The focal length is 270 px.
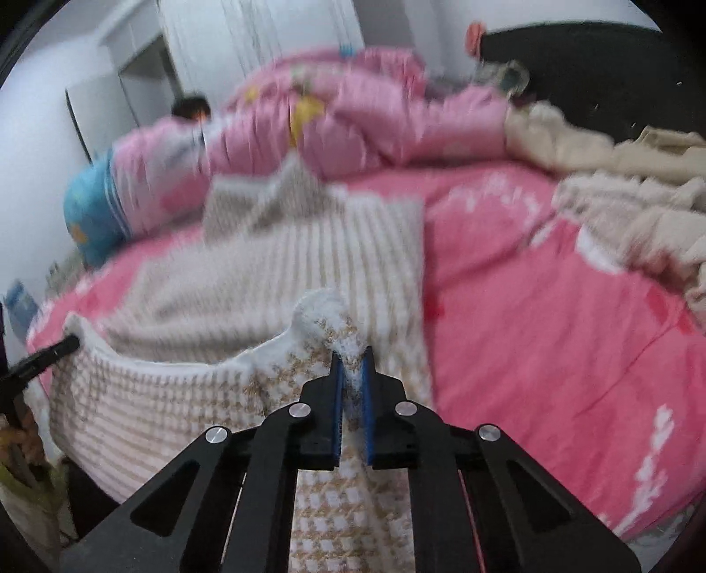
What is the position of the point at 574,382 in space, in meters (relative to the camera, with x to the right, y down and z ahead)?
(0.162, 0.066, 0.139)

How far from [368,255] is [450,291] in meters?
0.083

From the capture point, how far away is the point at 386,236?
0.834 feet

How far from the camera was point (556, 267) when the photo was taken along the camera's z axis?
0.224 meters

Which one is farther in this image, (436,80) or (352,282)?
(436,80)

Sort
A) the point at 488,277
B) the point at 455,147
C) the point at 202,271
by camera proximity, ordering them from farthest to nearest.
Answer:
the point at 455,147 → the point at 202,271 → the point at 488,277

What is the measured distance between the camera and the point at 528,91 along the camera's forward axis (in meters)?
0.625

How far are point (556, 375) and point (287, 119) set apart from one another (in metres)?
0.556

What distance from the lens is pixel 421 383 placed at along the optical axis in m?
0.167

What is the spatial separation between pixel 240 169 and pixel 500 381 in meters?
0.566

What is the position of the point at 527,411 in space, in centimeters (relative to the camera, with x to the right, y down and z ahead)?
(11.7, 8.0, 14.0)

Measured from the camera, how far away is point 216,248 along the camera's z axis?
317 mm

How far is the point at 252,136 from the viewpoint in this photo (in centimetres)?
45.6

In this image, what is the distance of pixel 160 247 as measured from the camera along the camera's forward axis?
529mm

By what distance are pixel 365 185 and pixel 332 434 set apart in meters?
0.444

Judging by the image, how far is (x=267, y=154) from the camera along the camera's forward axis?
1.570 ft

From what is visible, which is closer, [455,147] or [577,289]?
[577,289]

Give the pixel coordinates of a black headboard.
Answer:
[595,76]
